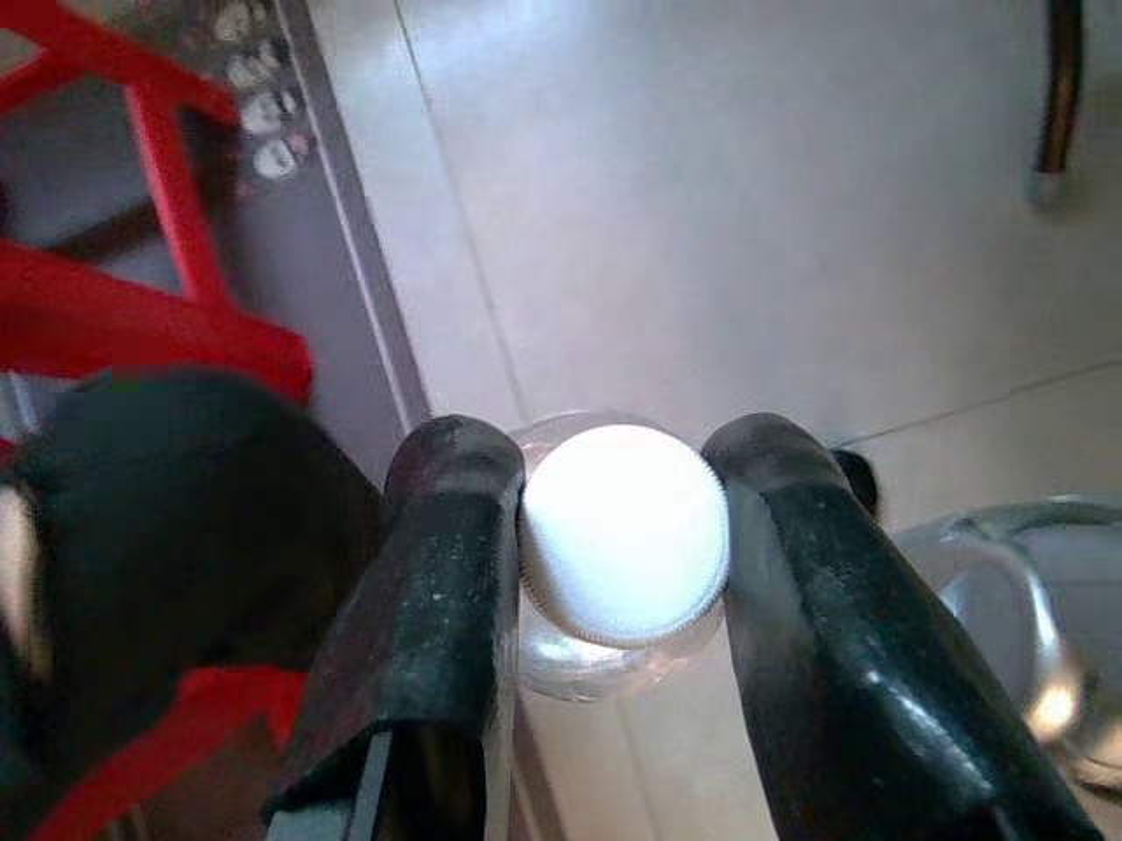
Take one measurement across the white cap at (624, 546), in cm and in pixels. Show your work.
Real size ≈ 2.7 cm
Endpoints: (624, 424), (624, 645)
Apparent size = 645 - 424 = 221 px
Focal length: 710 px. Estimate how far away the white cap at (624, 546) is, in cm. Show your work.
Depth = focal length · real size / apparent size = 710 · 2.7 / 221 = 8.7 cm
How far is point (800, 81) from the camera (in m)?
0.659
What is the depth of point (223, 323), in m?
0.643
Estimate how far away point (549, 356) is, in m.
0.692
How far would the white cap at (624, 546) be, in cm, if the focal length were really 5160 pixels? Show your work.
Depth = focal length · real size / apparent size = 5160 · 2.7 / 221 = 63.0 cm
